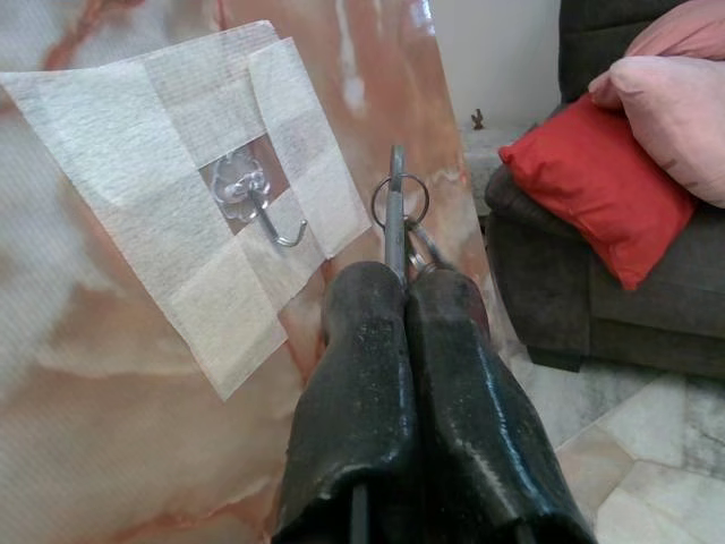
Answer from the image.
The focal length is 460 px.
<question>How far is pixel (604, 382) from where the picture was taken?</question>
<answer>It's 1073 mm away.</answer>
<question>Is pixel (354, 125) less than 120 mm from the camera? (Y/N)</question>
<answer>N</answer>
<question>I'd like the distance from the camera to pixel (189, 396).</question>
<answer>About 151 mm from the camera.</answer>
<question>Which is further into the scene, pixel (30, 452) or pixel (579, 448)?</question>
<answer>Pixel (579, 448) sits farther back.</answer>
